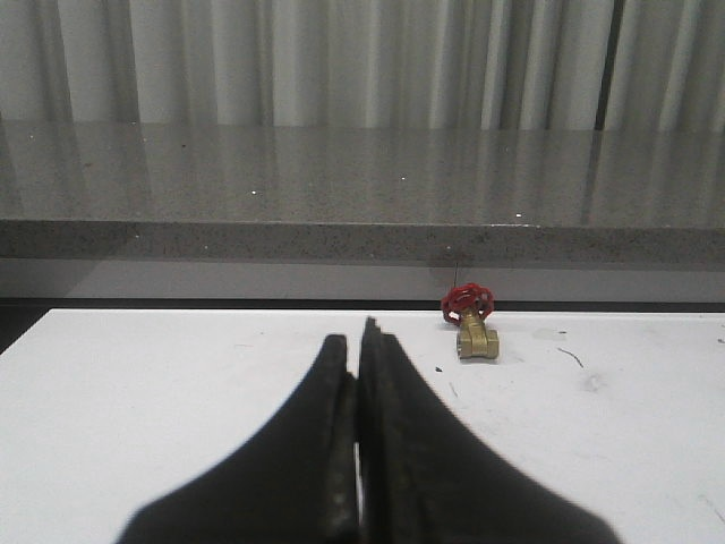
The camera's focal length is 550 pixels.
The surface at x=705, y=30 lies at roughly 112.2cm from the camera.
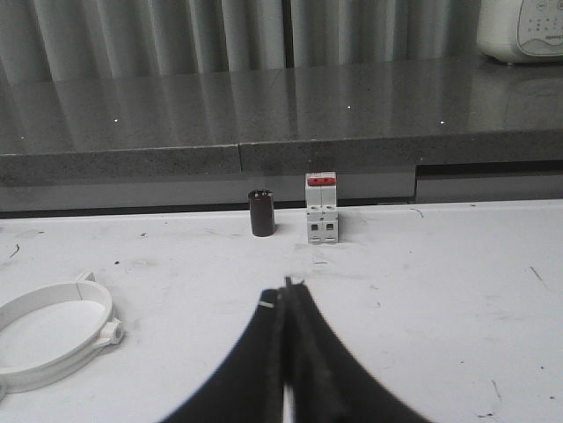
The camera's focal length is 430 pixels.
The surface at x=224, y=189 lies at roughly 59.9cm from the camera.
